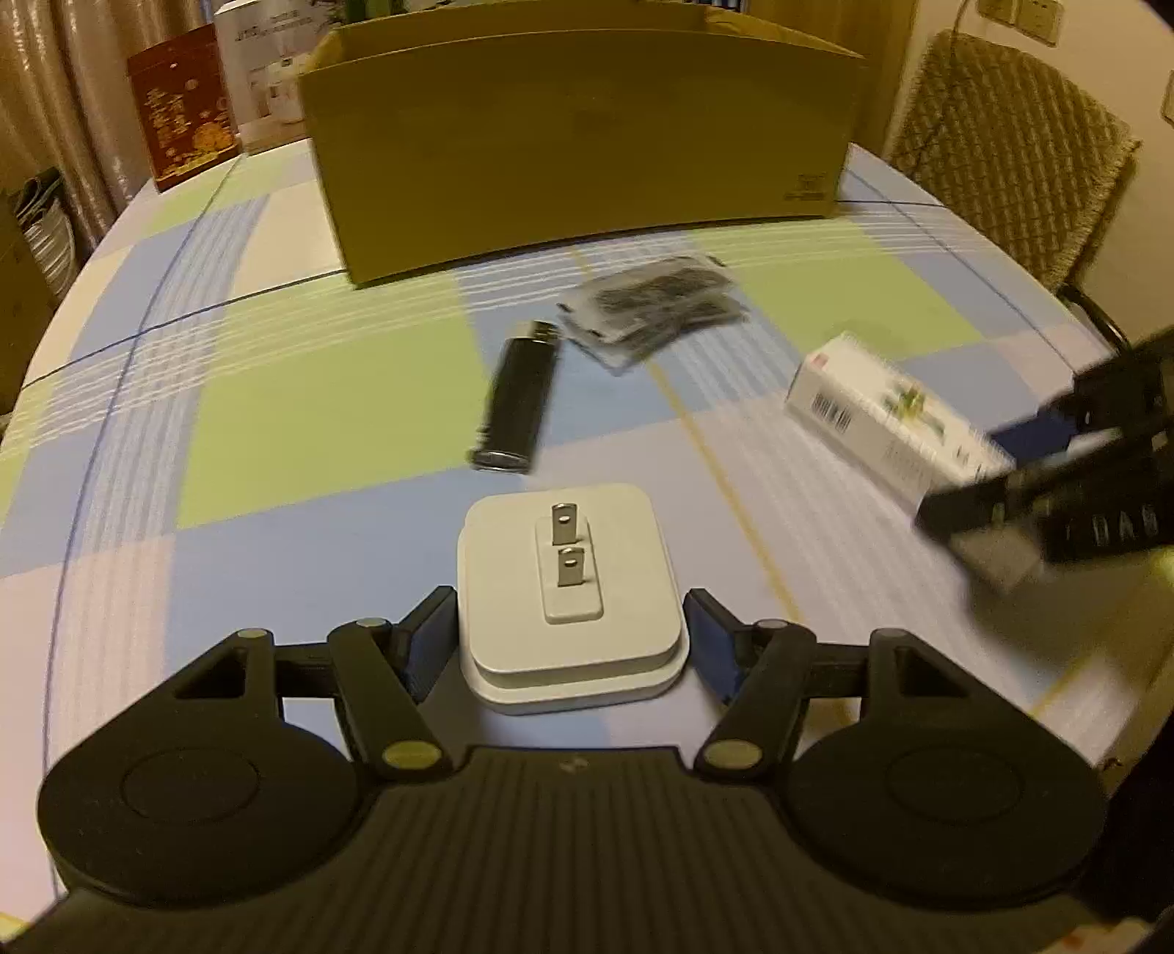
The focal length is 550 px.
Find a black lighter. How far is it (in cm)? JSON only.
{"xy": [516, 401], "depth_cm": 21.5}
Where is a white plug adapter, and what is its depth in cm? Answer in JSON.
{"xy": [569, 595], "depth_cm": 13.4}
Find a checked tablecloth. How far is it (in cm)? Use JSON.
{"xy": [323, 412], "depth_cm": 22.6}
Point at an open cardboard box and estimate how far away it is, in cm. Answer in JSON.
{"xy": [580, 147], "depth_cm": 25.8}
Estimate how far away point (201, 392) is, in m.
0.24
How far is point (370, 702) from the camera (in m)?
0.07
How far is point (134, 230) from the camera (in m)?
0.37
